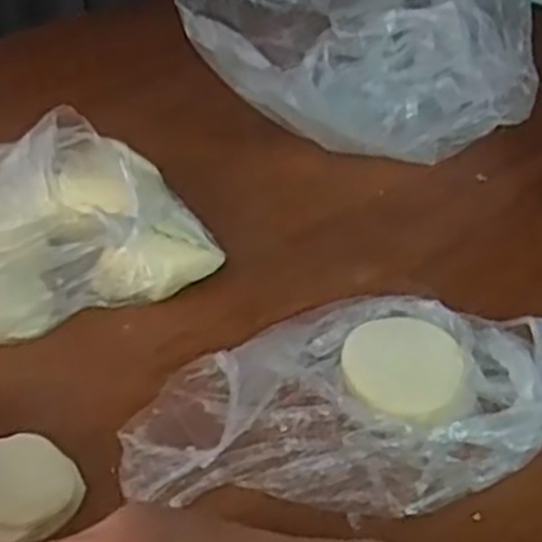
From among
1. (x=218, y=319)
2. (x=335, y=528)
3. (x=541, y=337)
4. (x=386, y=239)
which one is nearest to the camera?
(x=335, y=528)

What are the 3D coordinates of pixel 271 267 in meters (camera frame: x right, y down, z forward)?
(0.000, -0.002, 0.519)

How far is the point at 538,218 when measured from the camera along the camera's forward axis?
1.840 ft

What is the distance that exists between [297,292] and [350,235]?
0.07 meters

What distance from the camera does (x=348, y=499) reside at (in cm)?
38.1

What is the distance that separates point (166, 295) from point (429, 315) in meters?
0.15

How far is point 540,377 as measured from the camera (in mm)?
422

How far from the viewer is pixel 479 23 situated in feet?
1.95

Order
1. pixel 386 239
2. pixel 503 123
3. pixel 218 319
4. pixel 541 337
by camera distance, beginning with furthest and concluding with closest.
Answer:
pixel 503 123
pixel 386 239
pixel 218 319
pixel 541 337

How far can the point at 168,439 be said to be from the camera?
0.41 metres

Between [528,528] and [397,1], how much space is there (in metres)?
0.38

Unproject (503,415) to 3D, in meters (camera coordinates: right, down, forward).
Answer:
(0.107, 0.067, 0.397)

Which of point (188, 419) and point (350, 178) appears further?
point (350, 178)

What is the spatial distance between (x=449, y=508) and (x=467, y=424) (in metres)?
0.04

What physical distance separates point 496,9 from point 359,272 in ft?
0.69

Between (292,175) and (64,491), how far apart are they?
32.3cm

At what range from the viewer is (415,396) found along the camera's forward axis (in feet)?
1.36

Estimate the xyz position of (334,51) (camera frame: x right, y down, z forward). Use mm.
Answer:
(47, -164, 642)

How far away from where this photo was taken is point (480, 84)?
613 millimetres

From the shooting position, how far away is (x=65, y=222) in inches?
17.99

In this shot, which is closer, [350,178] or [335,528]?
[335,528]

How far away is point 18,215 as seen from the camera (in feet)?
1.51

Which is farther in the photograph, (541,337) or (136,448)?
(541,337)
